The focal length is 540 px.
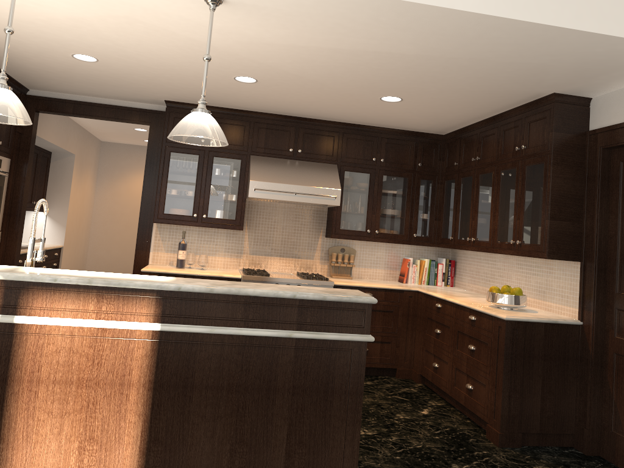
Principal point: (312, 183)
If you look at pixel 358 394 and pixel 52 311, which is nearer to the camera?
pixel 52 311

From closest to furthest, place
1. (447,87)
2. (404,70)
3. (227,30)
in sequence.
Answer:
1. (227,30)
2. (404,70)
3. (447,87)

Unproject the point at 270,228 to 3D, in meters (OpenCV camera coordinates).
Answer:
(-0.46, 0.50, 5.90)

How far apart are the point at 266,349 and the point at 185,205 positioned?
3154 mm

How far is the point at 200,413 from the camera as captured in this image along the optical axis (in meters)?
2.49

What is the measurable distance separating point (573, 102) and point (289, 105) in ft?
8.17

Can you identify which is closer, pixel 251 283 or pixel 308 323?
pixel 308 323

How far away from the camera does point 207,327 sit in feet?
8.20

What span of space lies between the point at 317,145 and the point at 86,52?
2.52m

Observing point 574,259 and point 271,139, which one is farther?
point 271,139

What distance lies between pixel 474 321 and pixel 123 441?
288cm

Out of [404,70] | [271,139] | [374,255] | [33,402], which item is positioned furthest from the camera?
[374,255]

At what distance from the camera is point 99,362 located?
95.4 inches

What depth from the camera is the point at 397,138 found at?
5.93m

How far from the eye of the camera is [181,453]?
8.06 ft

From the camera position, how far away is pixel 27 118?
8.78ft

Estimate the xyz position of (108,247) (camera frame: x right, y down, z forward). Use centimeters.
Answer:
(-338, 107, 892)

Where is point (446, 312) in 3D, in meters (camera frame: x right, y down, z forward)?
(1.21, 1.17, 4.84)

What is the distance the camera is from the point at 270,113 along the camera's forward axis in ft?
18.6

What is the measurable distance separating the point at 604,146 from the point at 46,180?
666 centimetres

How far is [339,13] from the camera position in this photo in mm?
2958

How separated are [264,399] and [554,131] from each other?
9.60ft

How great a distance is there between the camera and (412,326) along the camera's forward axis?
18.0ft
